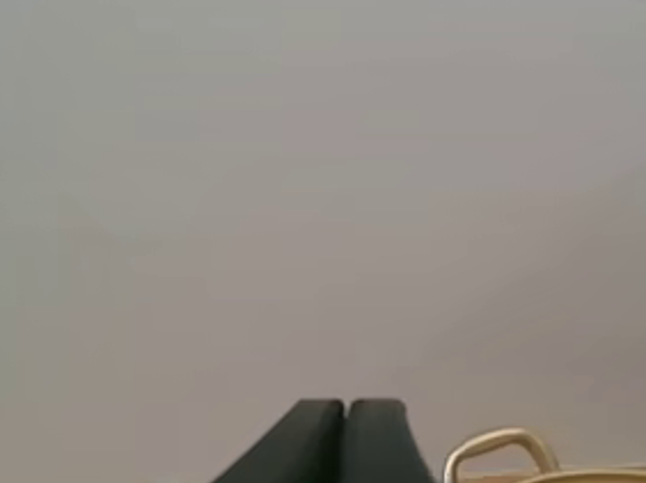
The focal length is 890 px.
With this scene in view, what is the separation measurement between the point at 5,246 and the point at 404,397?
0.225 meters

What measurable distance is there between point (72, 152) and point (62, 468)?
0.185 m

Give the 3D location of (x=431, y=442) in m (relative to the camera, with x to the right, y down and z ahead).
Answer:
(0.063, 0.114, 0.505)

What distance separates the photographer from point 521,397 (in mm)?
491

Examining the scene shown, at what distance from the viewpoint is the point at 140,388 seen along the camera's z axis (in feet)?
1.666

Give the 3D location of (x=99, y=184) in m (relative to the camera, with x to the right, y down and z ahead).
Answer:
(-0.111, -0.030, 0.470)

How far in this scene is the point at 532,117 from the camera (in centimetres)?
43.8

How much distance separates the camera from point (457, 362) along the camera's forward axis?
487mm

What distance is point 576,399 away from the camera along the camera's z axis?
1.603 feet

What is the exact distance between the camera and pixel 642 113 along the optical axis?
0.432m

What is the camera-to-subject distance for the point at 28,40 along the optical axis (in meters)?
0.448

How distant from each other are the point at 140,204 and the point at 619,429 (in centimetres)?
29.0

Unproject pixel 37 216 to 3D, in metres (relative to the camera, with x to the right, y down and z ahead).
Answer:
(-0.144, -0.013, 0.479)

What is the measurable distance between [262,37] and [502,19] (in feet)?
0.384

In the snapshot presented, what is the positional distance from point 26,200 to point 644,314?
0.330 metres

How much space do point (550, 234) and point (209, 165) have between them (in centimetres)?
18.0

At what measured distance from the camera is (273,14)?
43.2 centimetres

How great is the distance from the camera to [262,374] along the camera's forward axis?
499 millimetres

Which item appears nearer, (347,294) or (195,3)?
(195,3)
